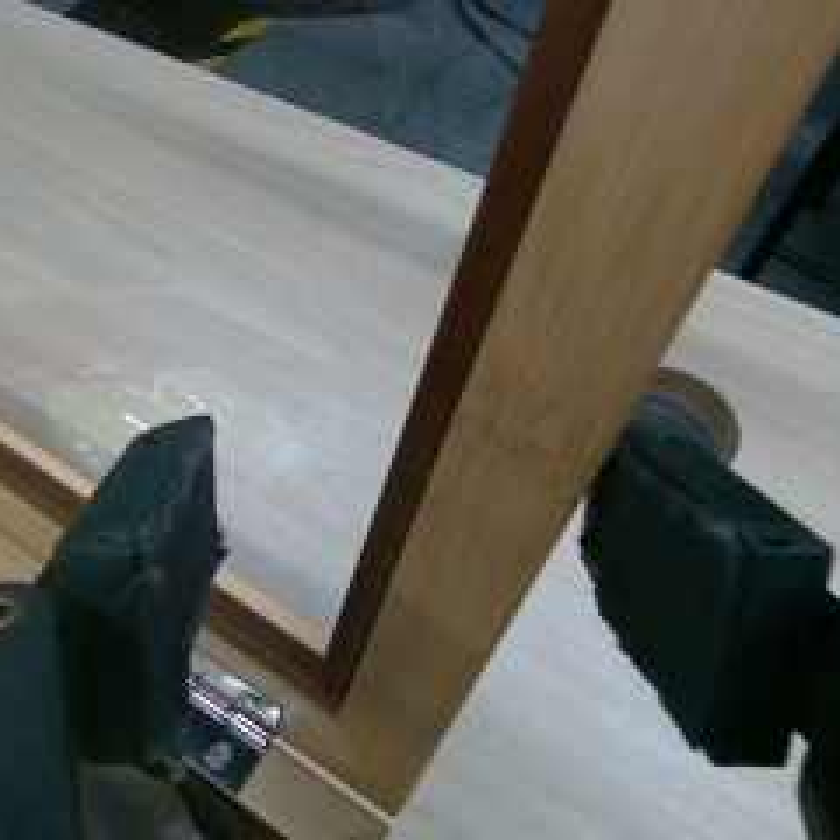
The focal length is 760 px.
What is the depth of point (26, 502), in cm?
16.3
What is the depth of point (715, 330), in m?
0.303
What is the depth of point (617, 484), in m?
0.086
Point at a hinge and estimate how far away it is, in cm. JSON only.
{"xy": [236, 719], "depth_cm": 15.3}
